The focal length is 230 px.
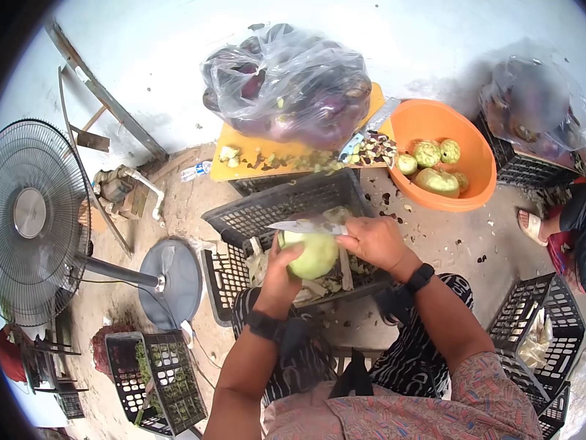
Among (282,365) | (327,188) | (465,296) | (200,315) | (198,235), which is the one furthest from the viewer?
(198,235)

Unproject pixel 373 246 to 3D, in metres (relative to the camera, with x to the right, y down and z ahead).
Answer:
(0.118, 0.038, 0.313)

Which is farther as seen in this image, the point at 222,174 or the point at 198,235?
the point at 198,235

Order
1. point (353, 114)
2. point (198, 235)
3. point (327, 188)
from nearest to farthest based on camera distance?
point (353, 114), point (327, 188), point (198, 235)

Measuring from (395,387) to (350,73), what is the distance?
705 millimetres

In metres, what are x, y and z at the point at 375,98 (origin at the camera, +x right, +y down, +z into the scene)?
(0.273, -0.431, 0.666)

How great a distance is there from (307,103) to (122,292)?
1.274 meters

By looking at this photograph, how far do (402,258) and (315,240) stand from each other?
13.4cm

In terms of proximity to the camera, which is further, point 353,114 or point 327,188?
point 327,188

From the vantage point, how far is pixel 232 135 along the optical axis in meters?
0.743

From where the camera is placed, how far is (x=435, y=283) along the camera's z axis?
0.282 meters

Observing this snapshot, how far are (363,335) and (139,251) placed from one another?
45.53 inches

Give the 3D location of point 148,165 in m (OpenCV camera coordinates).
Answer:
(-0.980, -0.373, 1.259)

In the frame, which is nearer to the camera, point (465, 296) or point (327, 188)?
point (465, 296)

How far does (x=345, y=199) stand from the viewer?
2.507 feet

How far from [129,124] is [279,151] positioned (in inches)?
35.90

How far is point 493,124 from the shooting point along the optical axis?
54.3 cm

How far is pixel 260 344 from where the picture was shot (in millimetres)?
310

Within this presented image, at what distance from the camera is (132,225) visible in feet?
3.646

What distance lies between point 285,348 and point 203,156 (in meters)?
1.124

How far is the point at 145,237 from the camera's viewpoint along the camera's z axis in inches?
41.15

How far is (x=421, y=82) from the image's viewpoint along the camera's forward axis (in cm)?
73.0

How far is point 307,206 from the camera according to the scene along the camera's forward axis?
75.4cm
